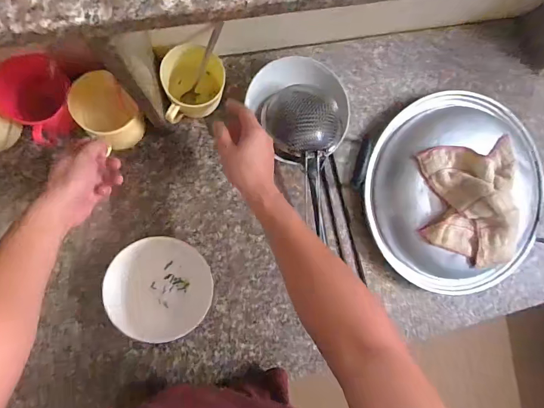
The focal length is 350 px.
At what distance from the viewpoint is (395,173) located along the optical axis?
2.154 ft

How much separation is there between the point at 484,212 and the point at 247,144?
0.417 metres

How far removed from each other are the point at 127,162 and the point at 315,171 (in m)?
0.328

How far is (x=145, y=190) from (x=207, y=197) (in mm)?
110

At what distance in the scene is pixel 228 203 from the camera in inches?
25.79

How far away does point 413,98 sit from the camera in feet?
2.335

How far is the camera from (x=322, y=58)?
693 millimetres

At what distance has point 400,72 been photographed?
0.703m

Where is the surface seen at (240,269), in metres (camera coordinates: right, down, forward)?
(-0.058, 0.122, 0.661)

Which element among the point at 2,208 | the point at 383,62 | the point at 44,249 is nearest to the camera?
the point at 44,249

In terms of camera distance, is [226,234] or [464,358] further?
[464,358]

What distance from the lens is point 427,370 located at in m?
0.725

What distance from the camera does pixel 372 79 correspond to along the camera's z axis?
0.704 meters

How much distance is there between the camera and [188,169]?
2.108ft

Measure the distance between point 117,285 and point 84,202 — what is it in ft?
0.551

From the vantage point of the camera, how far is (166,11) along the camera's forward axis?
0.205 metres

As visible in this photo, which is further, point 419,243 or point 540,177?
point 540,177

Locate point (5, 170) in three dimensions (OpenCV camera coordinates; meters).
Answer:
(-0.448, -0.057, 0.595)

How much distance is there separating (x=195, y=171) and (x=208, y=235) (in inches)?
4.73

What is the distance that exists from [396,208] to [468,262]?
0.543 ft

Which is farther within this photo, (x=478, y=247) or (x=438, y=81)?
(x=438, y=81)

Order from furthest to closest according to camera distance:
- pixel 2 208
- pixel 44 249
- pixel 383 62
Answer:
1. pixel 383 62
2. pixel 2 208
3. pixel 44 249

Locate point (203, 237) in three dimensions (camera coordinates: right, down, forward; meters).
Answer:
(-0.126, 0.061, 0.649)
